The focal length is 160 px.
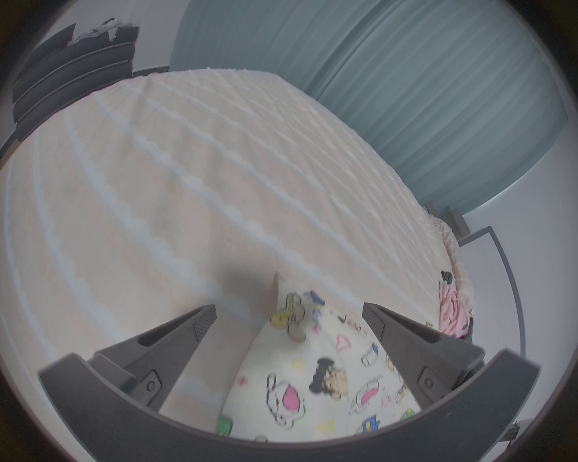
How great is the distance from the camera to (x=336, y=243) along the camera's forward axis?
0.226 metres

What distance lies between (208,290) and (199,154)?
6.62 inches

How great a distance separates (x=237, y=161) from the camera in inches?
7.94

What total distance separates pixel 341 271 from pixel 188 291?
0.182m

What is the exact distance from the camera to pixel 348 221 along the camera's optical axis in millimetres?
270

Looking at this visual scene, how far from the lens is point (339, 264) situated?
0.685ft

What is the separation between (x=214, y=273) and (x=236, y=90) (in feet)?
1.568

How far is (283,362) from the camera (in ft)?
0.377

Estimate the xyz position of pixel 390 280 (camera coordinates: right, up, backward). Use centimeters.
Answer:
(19.9, -9.7, -26.3)

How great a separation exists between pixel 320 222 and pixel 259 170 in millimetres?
116

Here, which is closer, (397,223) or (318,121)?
(397,223)

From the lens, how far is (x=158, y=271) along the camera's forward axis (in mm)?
104

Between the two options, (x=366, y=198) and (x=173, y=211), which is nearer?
(x=173, y=211)

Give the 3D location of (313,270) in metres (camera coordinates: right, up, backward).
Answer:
(0.030, -0.047, -0.182)

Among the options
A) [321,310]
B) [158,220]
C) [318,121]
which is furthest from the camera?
[318,121]

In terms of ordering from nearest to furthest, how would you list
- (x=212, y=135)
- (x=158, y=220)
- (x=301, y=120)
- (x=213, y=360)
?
(x=213, y=360), (x=158, y=220), (x=212, y=135), (x=301, y=120)

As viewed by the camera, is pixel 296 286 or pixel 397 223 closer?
pixel 296 286

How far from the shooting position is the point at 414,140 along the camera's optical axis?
2.840 feet

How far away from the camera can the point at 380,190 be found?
1.504ft

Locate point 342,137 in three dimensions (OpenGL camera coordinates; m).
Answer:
(0.204, 0.355, -0.524)

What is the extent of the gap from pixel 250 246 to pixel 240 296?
0.051m

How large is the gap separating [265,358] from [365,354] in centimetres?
13.5

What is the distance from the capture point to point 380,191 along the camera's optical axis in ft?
1.496
